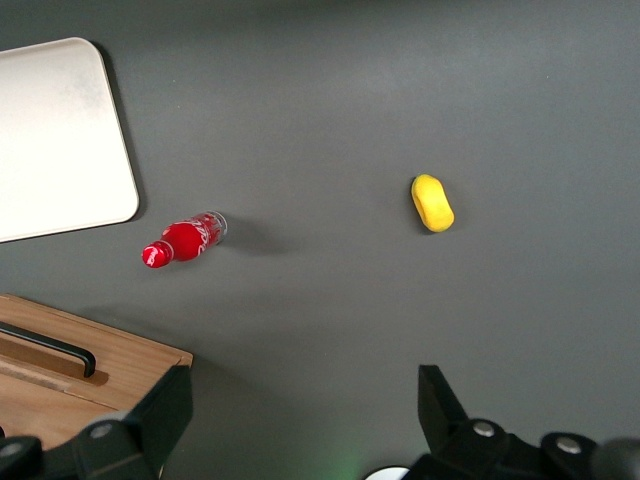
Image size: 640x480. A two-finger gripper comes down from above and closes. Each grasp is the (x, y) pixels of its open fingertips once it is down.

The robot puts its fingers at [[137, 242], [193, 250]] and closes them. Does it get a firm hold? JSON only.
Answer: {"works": true}

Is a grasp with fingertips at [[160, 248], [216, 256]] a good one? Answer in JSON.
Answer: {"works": false, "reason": "finger_hits_object"}

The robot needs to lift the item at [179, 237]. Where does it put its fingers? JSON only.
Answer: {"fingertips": [[160, 228], [182, 265]]}

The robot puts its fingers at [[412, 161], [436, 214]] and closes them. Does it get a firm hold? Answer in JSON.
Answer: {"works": false, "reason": "finger_hits_object"}

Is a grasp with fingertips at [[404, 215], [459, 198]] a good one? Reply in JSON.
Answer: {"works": true}

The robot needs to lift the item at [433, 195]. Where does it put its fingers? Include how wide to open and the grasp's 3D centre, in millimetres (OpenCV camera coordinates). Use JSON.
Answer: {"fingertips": [[410, 211], [448, 195]], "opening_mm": 59, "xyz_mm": [152, -54, 560]}

